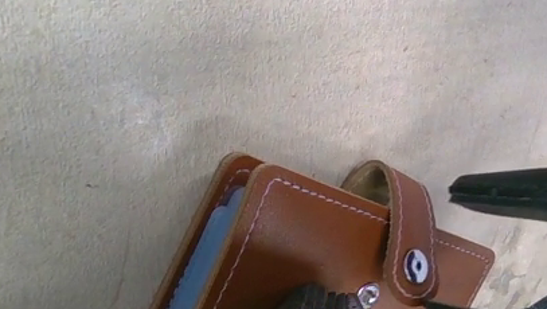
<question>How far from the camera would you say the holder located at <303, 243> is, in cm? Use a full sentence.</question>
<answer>The camera is separated from the holder located at <303, 243> by 14.3 cm.</answer>
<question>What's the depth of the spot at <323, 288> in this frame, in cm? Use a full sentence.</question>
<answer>Seen from the camera, the spot at <323, 288> lies at a depth of 13.7 cm.</answer>
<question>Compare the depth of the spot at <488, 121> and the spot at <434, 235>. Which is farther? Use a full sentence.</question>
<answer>In terms of distance to the camera, between the spot at <488, 121> and the spot at <434, 235> the larger belongs to the spot at <488, 121>.</answer>
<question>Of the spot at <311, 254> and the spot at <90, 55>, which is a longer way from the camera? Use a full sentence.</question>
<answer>Out of the spot at <311, 254> and the spot at <90, 55>, the one further from the camera is the spot at <311, 254>.</answer>
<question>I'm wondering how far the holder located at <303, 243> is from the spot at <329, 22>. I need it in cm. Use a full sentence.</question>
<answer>Taking depth into account, the spot at <329, 22> and the holder located at <303, 243> are 5.7 cm apart.</answer>
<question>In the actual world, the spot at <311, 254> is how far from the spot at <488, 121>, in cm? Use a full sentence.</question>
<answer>The spot at <311, 254> and the spot at <488, 121> are 9.9 cm apart.</answer>
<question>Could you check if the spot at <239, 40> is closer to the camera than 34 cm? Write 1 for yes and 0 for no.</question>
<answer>1</answer>
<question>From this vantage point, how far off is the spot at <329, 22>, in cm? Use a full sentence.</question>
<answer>The distance between the camera and the spot at <329, 22> comes out to 15.1 cm.</answer>
